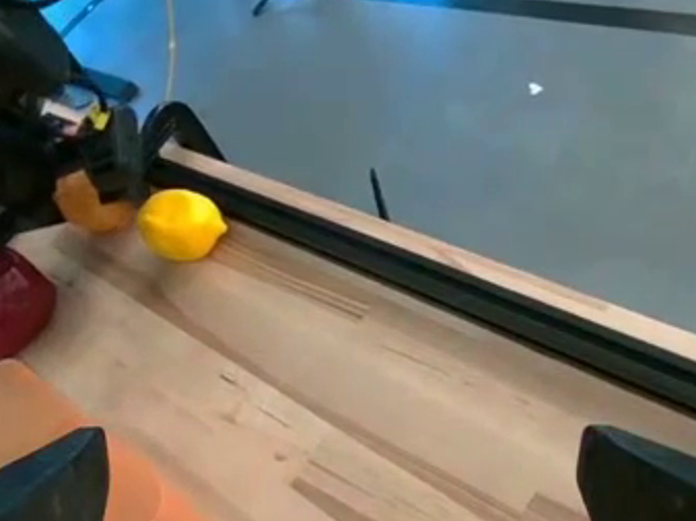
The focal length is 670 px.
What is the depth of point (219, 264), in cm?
50.8
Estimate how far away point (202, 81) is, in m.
2.283
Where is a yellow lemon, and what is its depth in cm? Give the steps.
Position in the image: (180, 225)
Opposite edges: (152, 251), (206, 197)
Apparent size = √((206 − 152)² + (251 − 197)²) = 76 px
Real size ≈ 5.8 cm
Depth = focal length × real size ÷ apparent size = 670 × 5.8 ÷ 76 = 51.1 cm
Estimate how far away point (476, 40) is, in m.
1.878
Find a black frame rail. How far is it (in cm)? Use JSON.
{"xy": [509, 297], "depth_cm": 38.6}
